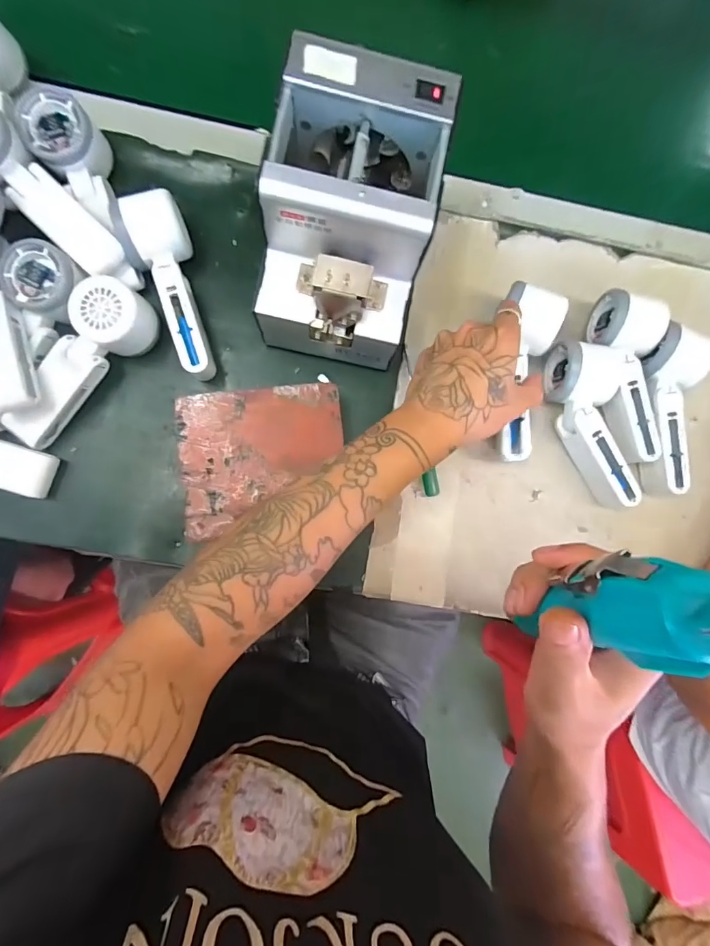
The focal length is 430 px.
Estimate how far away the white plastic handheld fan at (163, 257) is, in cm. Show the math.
Endpoints: (140, 193), (215, 375)
Physical size ~ 18.1 cm
Apparent size = sqrt((215 - 140)**2 + (375 - 193)**2) = 197 px
Depth = focal length * physical size / apparent size = 430 * 18.1 / 197 = 39.5 cm
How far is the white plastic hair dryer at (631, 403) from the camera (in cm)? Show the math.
Endpoints: (638, 295), (627, 461)
Physical size ~ 16.5 cm
Apparent size = sqrt((638 - 627)**2 + (461 - 295)**2) = 166 px
Depth = focal length * physical size / apparent size = 430 * 16.5 / 166 = 42.7 cm
